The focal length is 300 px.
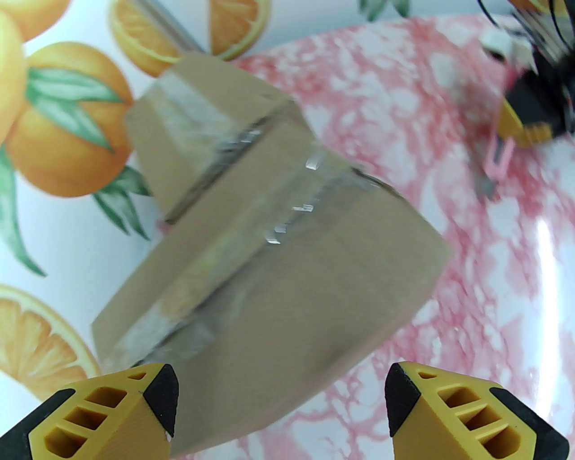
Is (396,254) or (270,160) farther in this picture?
(270,160)

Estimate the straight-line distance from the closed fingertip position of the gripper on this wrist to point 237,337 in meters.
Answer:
0.060

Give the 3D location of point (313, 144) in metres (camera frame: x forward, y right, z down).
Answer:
(0.168, 0.020, -0.050)

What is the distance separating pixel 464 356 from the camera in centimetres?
22.3

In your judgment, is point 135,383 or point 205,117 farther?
point 205,117

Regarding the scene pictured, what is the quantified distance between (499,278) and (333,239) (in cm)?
21.0

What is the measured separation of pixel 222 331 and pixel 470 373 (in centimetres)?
23.1

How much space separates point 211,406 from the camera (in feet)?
0.467

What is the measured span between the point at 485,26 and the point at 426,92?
24.5 cm

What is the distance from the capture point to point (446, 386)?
6.8 cm

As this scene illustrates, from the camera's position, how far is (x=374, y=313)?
0.127 m

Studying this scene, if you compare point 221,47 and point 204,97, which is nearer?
point 204,97

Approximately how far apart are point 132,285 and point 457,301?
283mm

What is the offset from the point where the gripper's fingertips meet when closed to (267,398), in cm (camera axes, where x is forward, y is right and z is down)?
(4.2, -0.1, 3.7)

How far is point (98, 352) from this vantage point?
0.194 meters

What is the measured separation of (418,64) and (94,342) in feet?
1.726

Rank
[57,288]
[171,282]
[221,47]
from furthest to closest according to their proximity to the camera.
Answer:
[221,47] → [57,288] → [171,282]

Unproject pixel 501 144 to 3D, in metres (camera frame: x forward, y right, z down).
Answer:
(0.235, 0.228, -0.089)

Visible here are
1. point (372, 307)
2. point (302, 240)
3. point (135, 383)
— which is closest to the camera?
point (135, 383)

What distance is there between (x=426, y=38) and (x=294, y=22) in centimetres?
28.0

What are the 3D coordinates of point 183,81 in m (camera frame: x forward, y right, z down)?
(0.289, -0.106, -0.165)

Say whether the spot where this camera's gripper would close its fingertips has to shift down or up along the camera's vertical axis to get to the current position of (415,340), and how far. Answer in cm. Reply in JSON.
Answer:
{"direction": "down", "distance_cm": 5.7}

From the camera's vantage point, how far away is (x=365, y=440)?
0.231 m

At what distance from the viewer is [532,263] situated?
217mm

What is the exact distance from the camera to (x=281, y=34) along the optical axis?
1.807 feet

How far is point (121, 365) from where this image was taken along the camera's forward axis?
0.176 m

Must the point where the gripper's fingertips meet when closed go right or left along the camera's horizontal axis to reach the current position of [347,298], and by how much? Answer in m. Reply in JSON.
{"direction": "right", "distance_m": 0.036}
